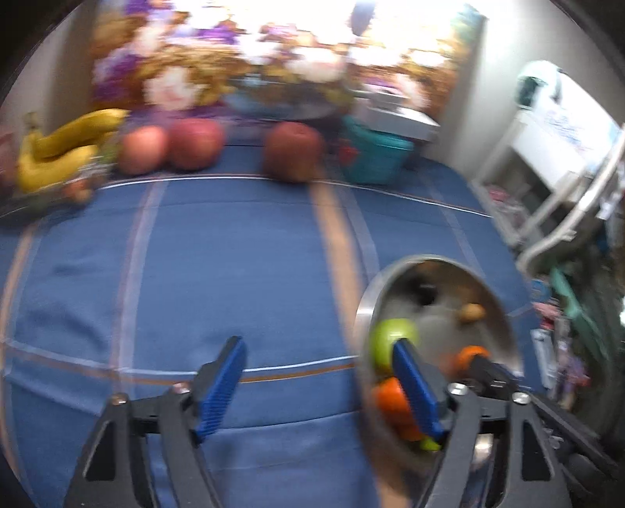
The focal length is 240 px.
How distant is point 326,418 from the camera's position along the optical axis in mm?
154

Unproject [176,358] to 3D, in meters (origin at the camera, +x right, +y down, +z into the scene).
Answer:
(-0.107, 0.079, 0.152)

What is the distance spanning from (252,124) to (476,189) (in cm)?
57.1

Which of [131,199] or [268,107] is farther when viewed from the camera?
[268,107]

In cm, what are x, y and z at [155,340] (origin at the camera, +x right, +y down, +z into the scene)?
(-12.8, 6.7, 15.4)

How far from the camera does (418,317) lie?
232 mm

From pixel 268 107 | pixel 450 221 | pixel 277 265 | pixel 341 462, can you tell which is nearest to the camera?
pixel 341 462

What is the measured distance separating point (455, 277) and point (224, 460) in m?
0.299

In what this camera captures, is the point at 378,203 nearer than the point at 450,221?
Yes

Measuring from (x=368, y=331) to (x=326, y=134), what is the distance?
11.95 inches

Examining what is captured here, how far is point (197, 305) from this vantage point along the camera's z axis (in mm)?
181

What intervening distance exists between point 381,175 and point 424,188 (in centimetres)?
11.6

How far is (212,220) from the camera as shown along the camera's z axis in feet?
0.765

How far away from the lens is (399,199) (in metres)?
0.343

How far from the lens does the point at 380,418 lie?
0.136 meters

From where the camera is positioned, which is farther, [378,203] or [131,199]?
[378,203]

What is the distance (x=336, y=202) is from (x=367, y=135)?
100 mm

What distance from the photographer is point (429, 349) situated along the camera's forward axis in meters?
0.213

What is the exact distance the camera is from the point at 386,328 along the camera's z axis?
18.7cm

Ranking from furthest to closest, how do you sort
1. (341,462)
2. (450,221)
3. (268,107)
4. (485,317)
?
(450,221) → (268,107) → (485,317) → (341,462)

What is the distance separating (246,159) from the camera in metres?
0.309

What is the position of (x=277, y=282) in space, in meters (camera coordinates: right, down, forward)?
(-0.032, 0.025, 0.211)

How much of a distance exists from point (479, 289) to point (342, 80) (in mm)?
342
